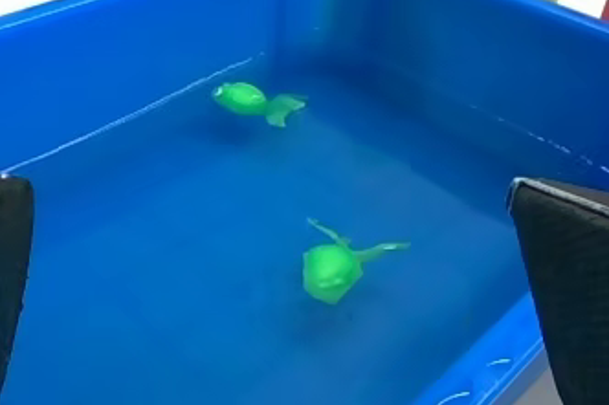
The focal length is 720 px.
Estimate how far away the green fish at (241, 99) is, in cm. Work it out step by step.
True size ≈ 3.5 cm
Edges: (215, 92), (289, 112)
Size in pixels = √((289 − 215)² + (112 − 92)²) = 77 px
Depth = focal length × true size / size in pixels = 720 × 3.5 / 77 = 32.7 cm
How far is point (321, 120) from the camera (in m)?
0.33
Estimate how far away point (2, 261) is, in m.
0.08
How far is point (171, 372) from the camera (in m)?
0.22
